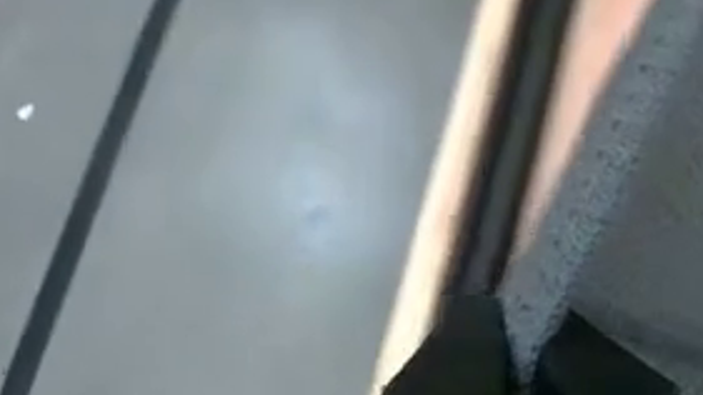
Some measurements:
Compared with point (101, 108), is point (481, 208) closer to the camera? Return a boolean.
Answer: True
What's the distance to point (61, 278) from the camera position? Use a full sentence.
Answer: The camera is separated from point (61, 278) by 1.58 meters.
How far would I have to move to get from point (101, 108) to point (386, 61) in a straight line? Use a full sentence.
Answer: From point (101, 108) to point (386, 61) it is 0.65 meters.
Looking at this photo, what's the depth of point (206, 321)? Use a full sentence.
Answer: The camera depth at point (206, 321) is 1.38 meters.
